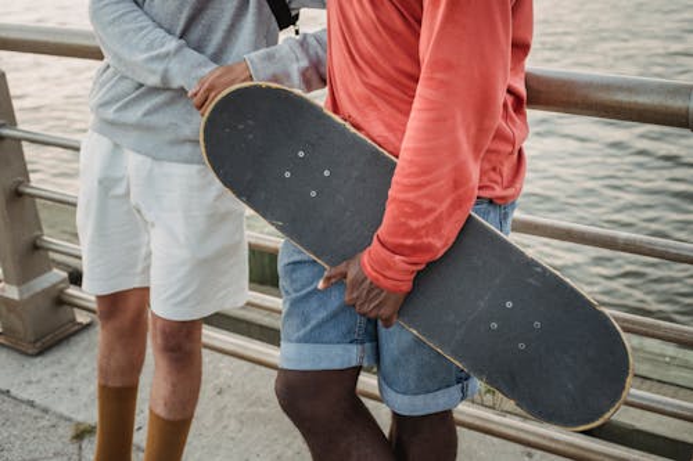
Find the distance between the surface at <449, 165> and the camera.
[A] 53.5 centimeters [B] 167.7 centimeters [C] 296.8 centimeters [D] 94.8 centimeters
B
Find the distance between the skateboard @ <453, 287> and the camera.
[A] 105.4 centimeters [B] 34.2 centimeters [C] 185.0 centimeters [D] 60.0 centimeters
C
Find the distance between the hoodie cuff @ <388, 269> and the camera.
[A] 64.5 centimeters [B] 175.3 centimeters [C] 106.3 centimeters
B
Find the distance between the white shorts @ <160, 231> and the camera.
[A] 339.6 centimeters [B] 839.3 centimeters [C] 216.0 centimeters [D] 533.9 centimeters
C
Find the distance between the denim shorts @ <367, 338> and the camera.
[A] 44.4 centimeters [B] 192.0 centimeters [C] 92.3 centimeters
B
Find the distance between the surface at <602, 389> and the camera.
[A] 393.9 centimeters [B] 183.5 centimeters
B
